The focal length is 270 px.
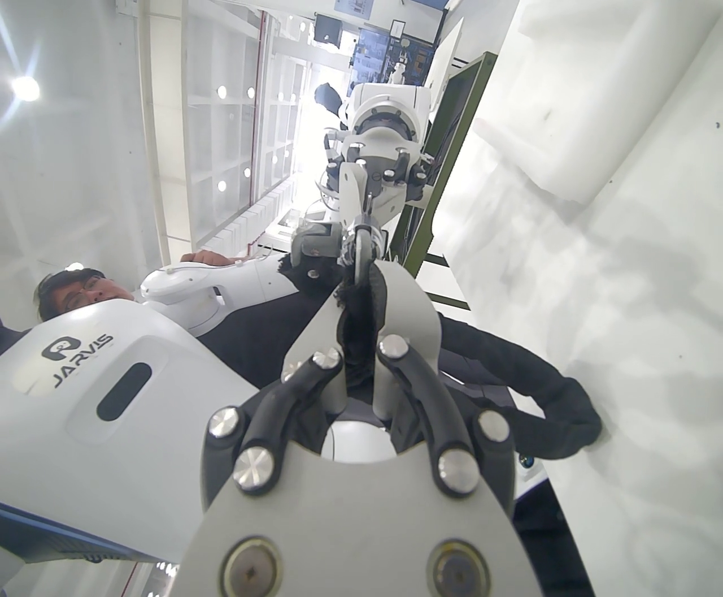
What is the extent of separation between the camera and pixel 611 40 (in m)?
0.21

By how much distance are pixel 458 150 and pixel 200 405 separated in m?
0.75

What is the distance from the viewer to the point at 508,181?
0.37 metres

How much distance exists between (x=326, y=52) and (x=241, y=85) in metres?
1.64

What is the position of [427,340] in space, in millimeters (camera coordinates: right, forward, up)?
(24, 96, -18)

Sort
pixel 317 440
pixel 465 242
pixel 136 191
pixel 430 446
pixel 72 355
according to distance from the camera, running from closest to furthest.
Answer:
pixel 430 446
pixel 317 440
pixel 72 355
pixel 465 242
pixel 136 191

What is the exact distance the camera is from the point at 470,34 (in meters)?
3.11

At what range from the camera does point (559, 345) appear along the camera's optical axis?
0.758 ft

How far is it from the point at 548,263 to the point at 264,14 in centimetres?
641.7

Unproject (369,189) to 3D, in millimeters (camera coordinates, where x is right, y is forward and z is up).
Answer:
(8, 216, 80)

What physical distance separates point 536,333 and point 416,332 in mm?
225

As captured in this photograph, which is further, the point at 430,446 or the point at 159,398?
the point at 159,398

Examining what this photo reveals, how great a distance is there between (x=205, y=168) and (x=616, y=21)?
546.1 centimetres

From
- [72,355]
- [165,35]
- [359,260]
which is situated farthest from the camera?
[165,35]

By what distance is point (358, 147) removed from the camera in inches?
8.94

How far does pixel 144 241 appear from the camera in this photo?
4.17 metres

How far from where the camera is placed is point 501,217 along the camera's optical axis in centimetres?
36.8

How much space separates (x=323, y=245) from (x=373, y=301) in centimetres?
3.6

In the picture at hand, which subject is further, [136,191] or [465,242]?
[136,191]

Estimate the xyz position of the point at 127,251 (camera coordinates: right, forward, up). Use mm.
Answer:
(-3529, 3943, 567)

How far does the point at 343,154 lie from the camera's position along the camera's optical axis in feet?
0.78

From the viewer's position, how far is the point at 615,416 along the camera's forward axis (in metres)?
0.17

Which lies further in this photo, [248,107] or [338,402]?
[248,107]
